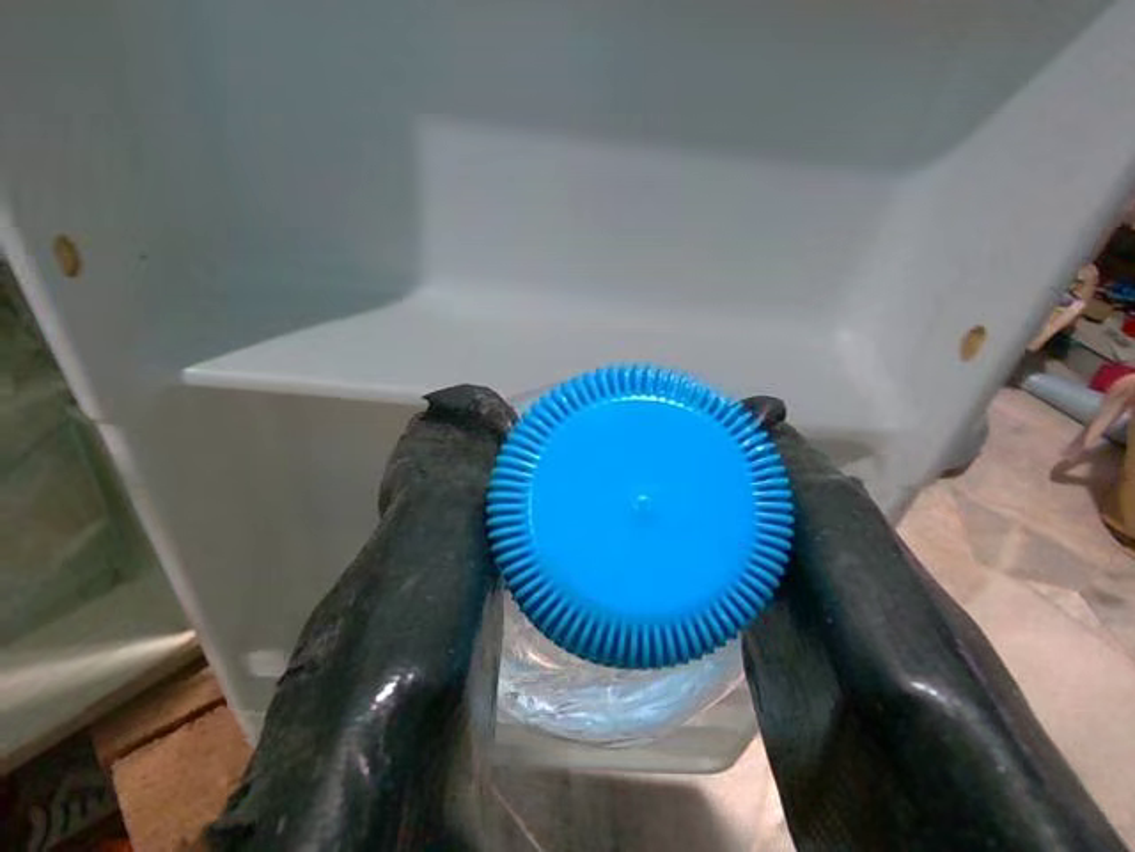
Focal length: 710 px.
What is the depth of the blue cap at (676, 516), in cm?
7.0
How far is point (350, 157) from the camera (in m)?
0.285
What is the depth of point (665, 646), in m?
0.069
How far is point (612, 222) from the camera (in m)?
0.305
